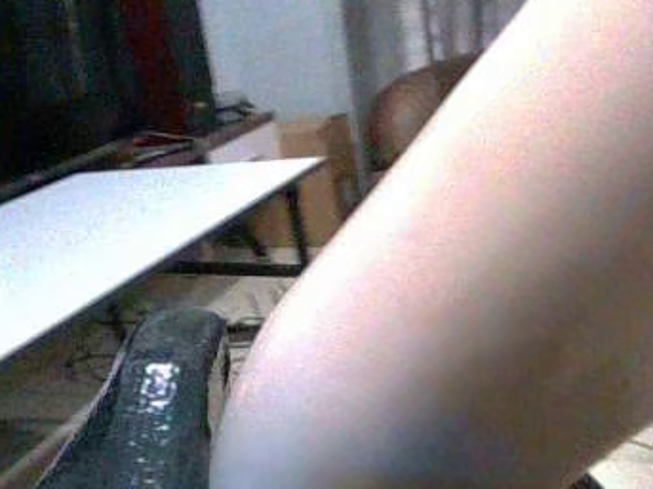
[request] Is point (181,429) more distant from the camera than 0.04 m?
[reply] Yes.
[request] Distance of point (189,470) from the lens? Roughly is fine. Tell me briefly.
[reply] It's 0.06 m away.
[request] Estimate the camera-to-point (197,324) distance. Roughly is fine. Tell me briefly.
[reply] It's roughly 0.08 m from the lens.
